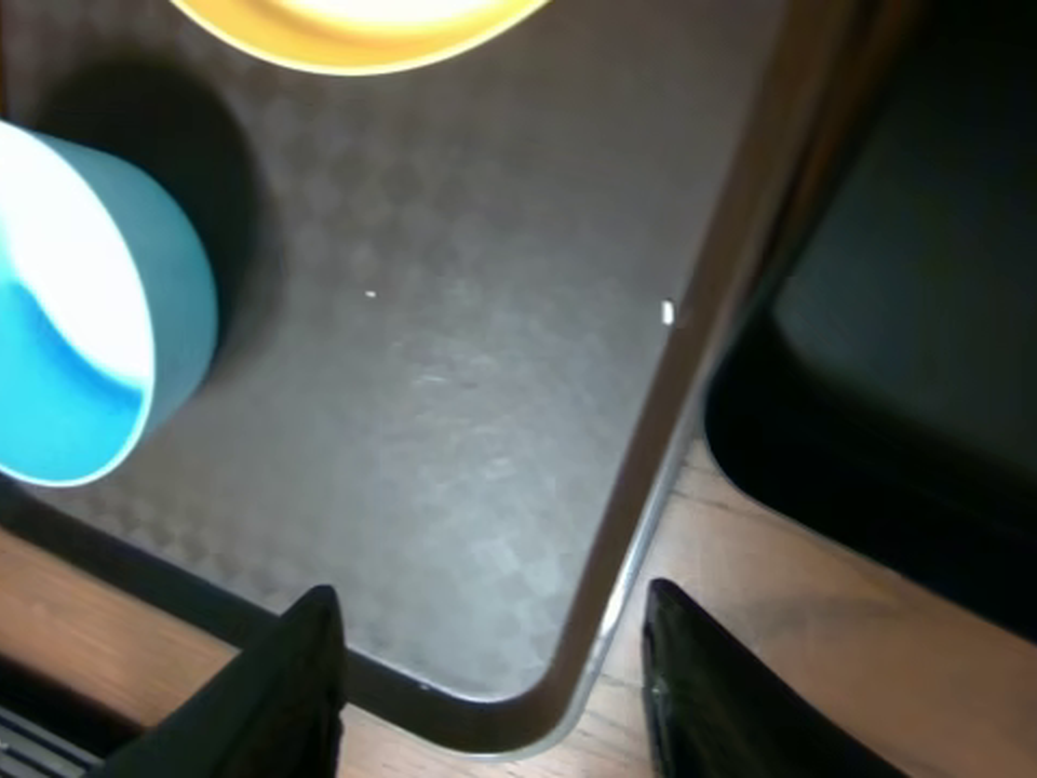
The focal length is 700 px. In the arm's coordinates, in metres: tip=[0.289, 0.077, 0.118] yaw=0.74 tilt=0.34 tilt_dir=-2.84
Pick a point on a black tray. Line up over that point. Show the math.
Black tray: pixel (906, 431)
Going straight down, the gripper lands at: (611, 386)
Gap right in the image ≈ 0.081 m
Gap up in the image ≈ -0.005 m
Image right, in the arm's axes = (cos(yaw), sin(yaw)) = (cos(0.74), sin(0.74)) = (0.738, 0.674)
Image up, in the arm's axes = (-sin(yaw), cos(yaw)) = (-0.674, 0.738)
Move = gap right * image right + gap up * image up = 0.081 * (0.738, 0.674) + (-0.005) * (-0.674, 0.738) = (0.063, 0.051) m
Target = tip + move = (0.289, 0.077) + (0.063, 0.051) = (0.352, 0.128) m
Distance to move = sqrt(0.063^2 + 0.051^2) = 0.081 m
Lined up already (within 0.02 m)? 0.081 >= 0.02, so no
